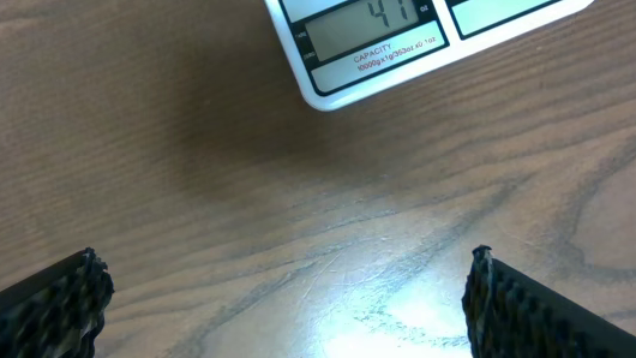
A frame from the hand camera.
**Question:** Where in the image can you see the display? If something is missing from the image, reply "None".
**Answer:** (371,28)

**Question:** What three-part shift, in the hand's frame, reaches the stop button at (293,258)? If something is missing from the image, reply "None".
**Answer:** None

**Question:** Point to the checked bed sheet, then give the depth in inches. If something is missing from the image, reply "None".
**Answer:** None

